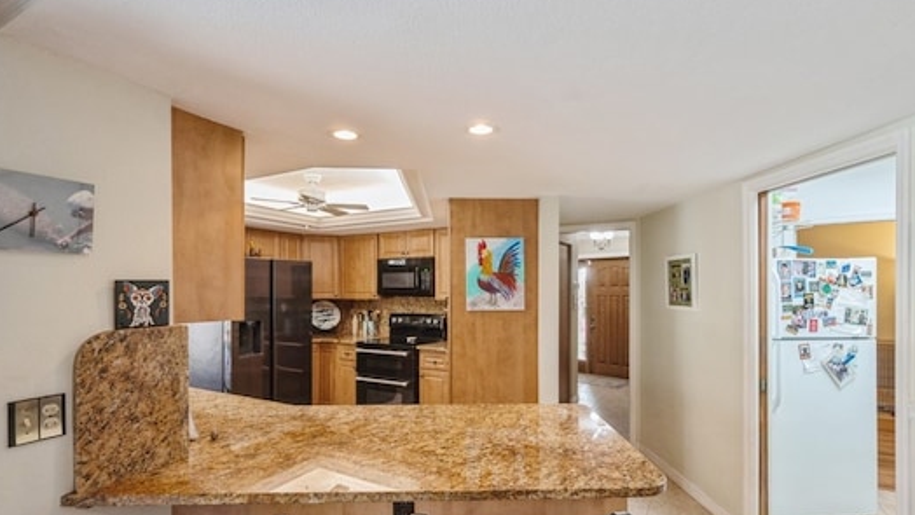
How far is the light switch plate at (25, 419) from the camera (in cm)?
109.3
